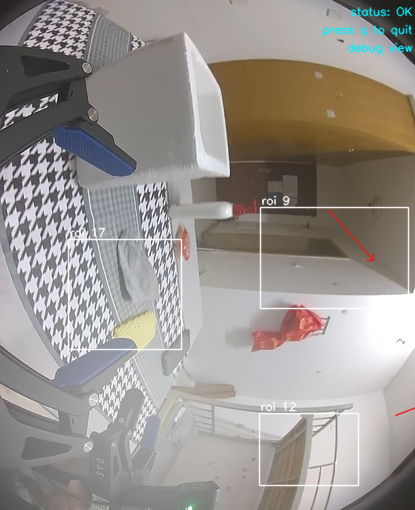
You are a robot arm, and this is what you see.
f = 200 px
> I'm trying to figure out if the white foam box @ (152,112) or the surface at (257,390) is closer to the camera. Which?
white foam box @ (152,112)
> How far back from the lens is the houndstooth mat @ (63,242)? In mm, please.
200
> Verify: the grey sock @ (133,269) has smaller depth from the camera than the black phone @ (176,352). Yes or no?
Yes
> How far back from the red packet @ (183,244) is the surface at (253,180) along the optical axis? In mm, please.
3029
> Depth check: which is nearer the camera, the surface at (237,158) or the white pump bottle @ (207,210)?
white pump bottle @ (207,210)
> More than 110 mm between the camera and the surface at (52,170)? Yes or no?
Yes
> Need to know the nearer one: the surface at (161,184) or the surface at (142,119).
surface at (142,119)
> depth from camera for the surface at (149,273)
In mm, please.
351
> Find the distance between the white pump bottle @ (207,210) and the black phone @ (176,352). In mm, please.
382
